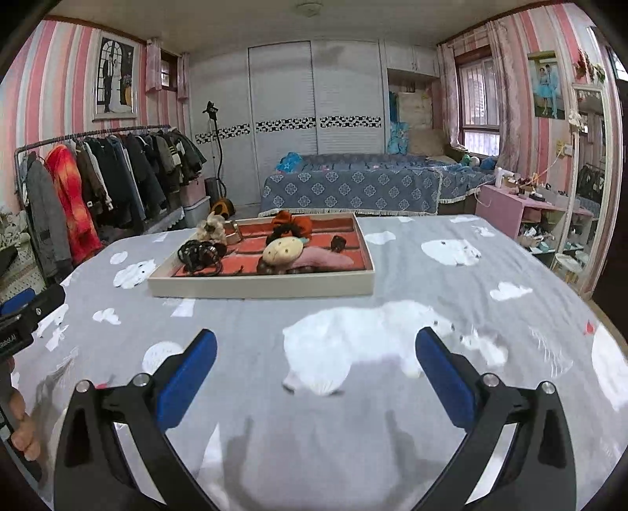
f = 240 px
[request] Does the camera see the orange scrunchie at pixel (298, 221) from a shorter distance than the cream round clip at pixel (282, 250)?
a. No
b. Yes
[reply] a.
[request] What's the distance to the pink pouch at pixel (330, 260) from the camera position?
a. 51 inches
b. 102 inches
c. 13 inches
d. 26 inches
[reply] c.
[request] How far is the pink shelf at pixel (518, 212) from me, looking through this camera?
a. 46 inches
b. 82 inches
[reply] a.
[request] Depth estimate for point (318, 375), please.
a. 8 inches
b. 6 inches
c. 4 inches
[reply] a.
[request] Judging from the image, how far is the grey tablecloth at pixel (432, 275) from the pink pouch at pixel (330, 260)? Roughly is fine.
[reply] 6 inches.
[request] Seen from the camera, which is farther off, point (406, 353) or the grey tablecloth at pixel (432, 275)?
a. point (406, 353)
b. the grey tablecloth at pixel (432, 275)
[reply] b.
